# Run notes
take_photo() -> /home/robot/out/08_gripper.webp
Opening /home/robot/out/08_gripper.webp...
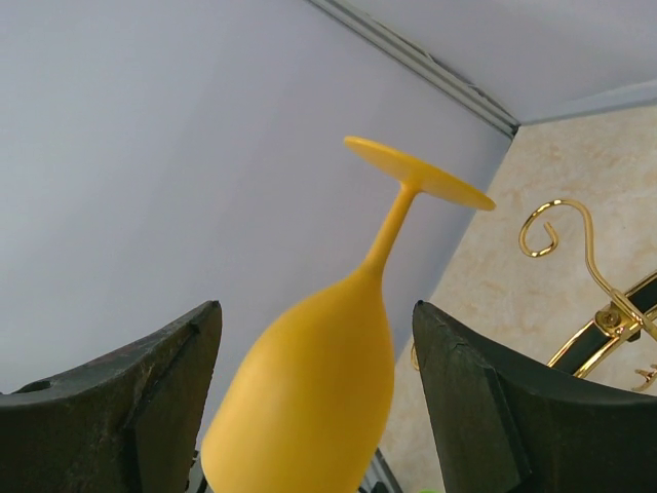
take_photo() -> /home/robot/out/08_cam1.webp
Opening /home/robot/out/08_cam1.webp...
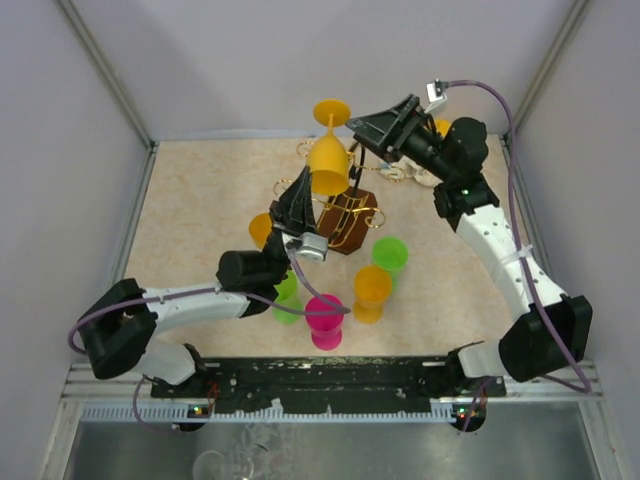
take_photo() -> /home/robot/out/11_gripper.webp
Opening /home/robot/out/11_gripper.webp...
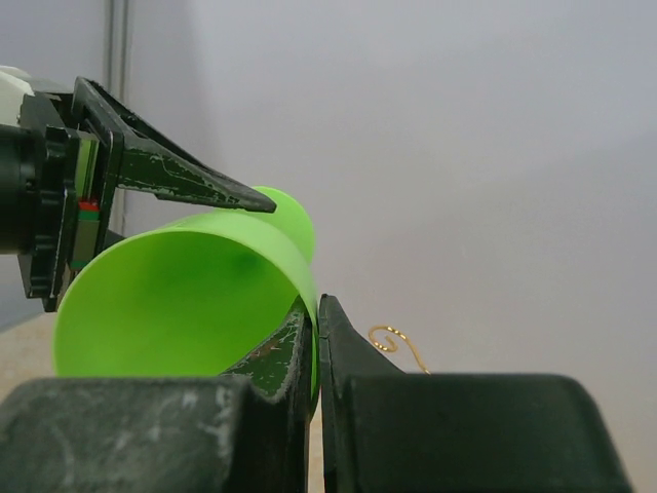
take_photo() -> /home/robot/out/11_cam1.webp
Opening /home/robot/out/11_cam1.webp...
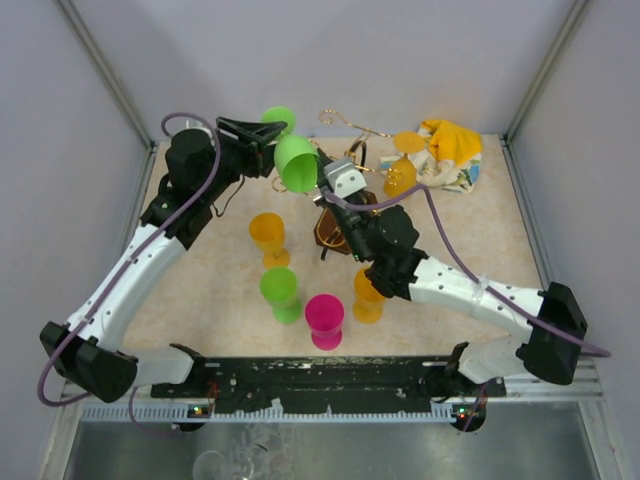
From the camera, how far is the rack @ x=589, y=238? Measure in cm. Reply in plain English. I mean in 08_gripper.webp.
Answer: Measured from the camera, the rack @ x=589, y=238 is 54.7 centimeters away.
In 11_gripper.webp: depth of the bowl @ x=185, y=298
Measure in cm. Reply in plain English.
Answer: Measured from the camera, the bowl @ x=185, y=298 is 16.9 centimeters away.
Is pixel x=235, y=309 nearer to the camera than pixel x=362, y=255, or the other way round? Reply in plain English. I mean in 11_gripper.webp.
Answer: Comparing pixel x=362, y=255 and pixel x=235, y=309, the smaller distance from the camera belongs to pixel x=235, y=309.
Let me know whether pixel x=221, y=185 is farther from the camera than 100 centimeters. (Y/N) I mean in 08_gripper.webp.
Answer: N
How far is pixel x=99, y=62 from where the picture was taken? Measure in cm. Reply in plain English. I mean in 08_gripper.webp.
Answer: Pixel x=99, y=62 appears at a camera distance of 69.0 centimeters.
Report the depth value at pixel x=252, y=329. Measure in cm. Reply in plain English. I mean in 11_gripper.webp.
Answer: In camera coordinates, pixel x=252, y=329 has a depth of 18.1 centimeters.
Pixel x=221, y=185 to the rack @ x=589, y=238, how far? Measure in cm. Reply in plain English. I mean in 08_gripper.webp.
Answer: The 3D distance between pixel x=221, y=185 and the rack @ x=589, y=238 comes to 61.9 centimeters.
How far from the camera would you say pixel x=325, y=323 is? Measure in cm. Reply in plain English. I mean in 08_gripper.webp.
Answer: The estimated depth of pixel x=325, y=323 from the camera is 18.2 centimeters.
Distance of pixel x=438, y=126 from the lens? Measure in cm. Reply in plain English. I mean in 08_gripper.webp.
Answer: Along the camera's viewing axis, pixel x=438, y=126 is 85.4 centimeters out.
